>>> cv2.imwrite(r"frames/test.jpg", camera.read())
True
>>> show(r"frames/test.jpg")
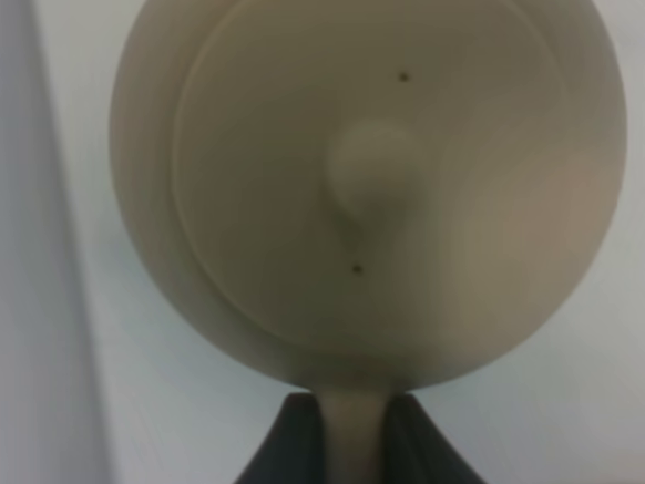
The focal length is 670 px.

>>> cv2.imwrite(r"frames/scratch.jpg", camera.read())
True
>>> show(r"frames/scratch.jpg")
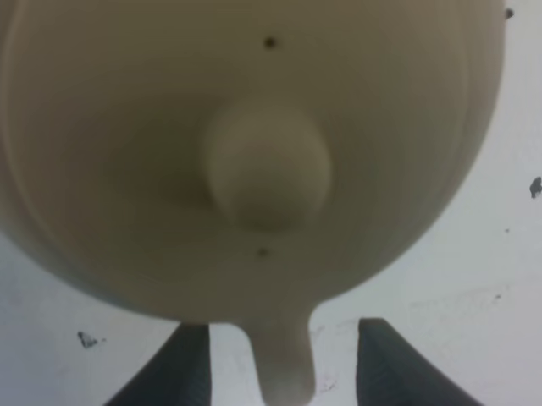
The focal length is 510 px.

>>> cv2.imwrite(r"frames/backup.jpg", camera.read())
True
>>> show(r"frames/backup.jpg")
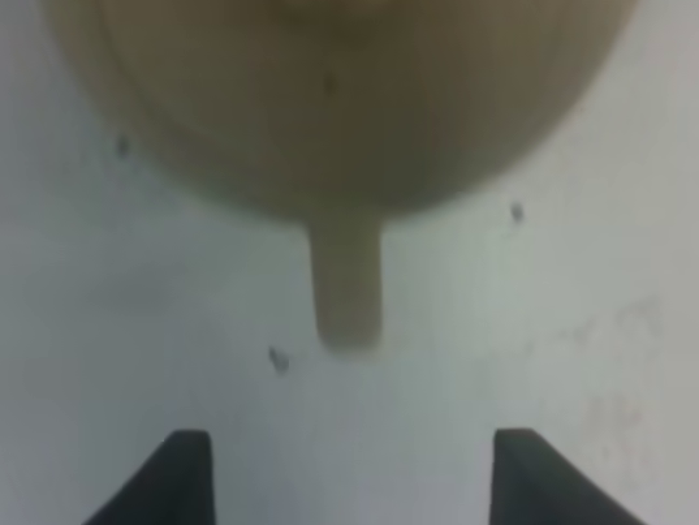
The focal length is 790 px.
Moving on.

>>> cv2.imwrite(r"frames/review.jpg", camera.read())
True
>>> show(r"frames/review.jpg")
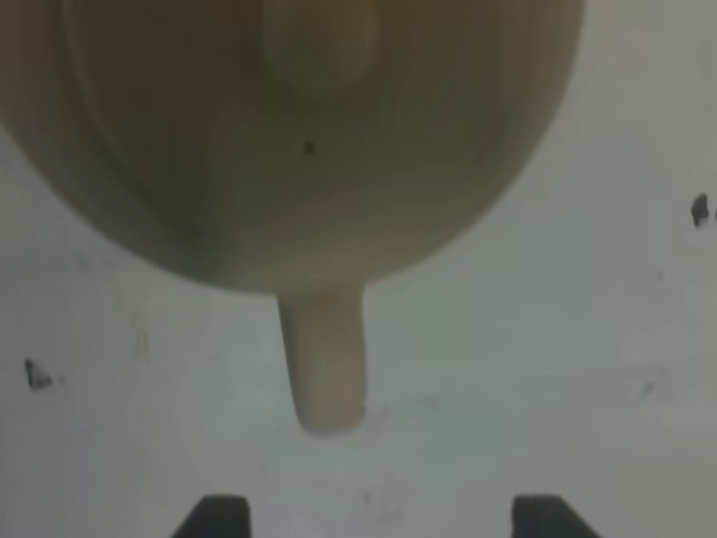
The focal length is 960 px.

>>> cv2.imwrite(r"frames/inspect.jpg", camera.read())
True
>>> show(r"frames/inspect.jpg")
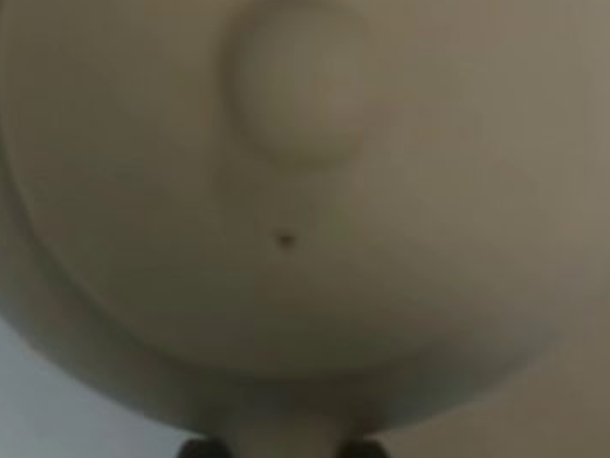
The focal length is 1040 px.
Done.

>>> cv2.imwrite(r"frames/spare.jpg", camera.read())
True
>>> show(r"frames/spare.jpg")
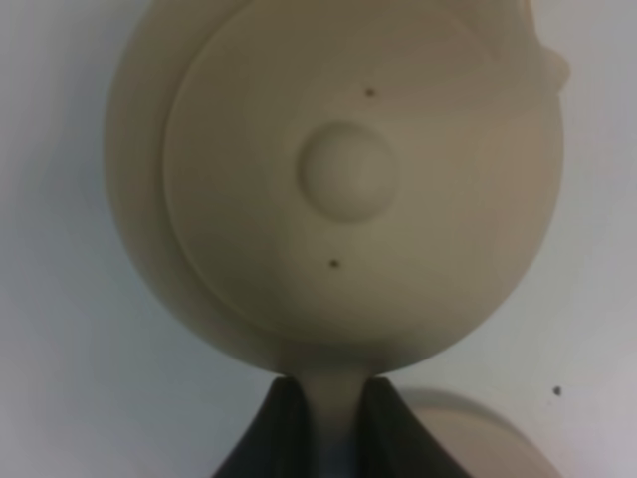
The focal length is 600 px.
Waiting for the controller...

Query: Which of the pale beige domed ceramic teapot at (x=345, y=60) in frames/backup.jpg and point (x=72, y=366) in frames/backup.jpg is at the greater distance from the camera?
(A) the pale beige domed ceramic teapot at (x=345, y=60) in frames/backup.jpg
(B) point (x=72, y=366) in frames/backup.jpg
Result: B
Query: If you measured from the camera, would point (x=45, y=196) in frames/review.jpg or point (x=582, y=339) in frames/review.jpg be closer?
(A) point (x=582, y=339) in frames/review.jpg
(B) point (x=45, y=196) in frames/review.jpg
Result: B
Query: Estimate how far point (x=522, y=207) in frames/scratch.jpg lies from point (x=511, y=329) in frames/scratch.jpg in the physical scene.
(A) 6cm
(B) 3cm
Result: A
